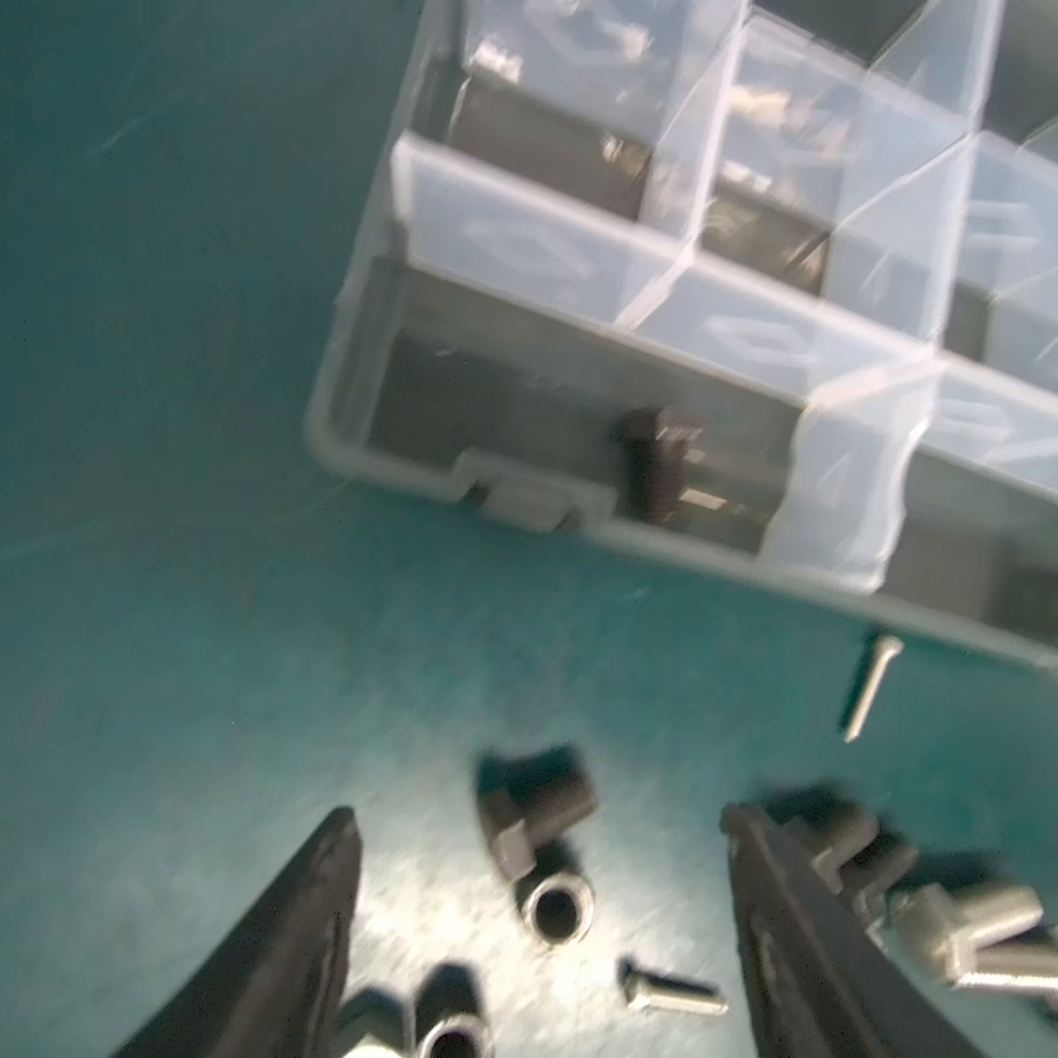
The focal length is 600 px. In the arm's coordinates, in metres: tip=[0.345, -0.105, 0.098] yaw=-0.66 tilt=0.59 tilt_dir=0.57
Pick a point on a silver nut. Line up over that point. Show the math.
Silver nut: pixel (560, 906)
Where the gripper would land: (469, 717)
Offset right in the image ≈ 0.027 m
Offset up in the image ≈ -0.053 m
Image right, in the arm's axes = (cos(yaw), sin(yaw)) = (cos(-0.66), sin(-0.66)) = (0.790, -0.613)
Image up, in the arm's axes = (-sin(yaw), cos(yaw)) = (0.613, 0.790)
Move = offset right × image right + offset up × image up = 0.027 × (0.790, -0.613) + (-0.053) × (0.613, 0.790) = (-0.011, -0.058) m
Goal = tip + move = (0.345, -0.105) + (-0.011, -0.058) = (0.334, -0.163) m
Length of the move = √((-0.011)² + (-0.058)²) = 0.059 m
Lined up before moving (within 0.02 m)? 0.059 ≥ 0.02, so no
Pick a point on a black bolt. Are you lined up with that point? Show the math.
Black bolt: pixel (533, 812)
Where the gripper would land: (469, 717)
Offset right in the image ≈ 0.017 m
Offset up in the image ≈ -0.024 m
Image right, in the arm's axes = (cos(yaw), sin(yaw)) = (cos(-0.66), sin(-0.66)) = (0.790, -0.613)
Image up, in the arm's axes = (-sin(yaw), cos(yaw)) = (0.613, 0.790)
Move = offset right × image right + offset up × image up = 0.017 × (0.790, -0.613) + (-0.024) × (0.613, 0.790) = (-0.001, -0.029) m
Goal = tip + move = (0.345, -0.105) + (-0.001, -0.029) = (0.344, -0.134) m
Length of the move = √((-0.001)² + (-0.029)²) = 0.029 m
Lined up (within 0.02 m)? 0.029 ≥ 0.02, so no
